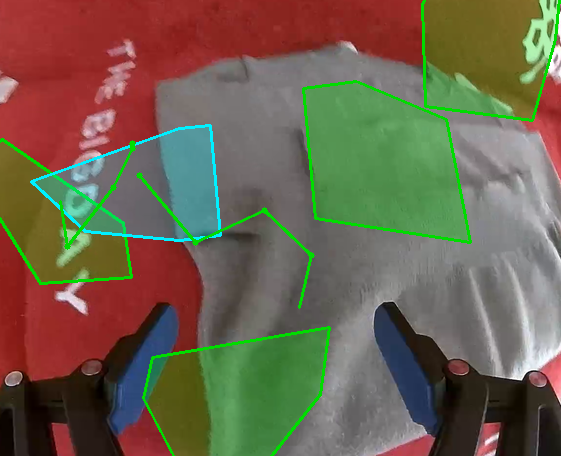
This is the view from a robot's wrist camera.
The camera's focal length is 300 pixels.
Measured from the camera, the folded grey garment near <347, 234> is twenty centimetres away.
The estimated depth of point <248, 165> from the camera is twenty-one centimetres.
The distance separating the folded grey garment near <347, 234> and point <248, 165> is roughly eight centimetres.
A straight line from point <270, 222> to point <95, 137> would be twenty centimetres long.
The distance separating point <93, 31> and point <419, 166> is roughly thirty-six centimetres.
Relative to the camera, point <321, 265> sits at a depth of nineteen centimetres.
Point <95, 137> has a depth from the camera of twenty-four centimetres.
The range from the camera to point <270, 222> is twenty centimetres.
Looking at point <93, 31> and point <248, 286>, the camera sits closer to point <248, 286>.
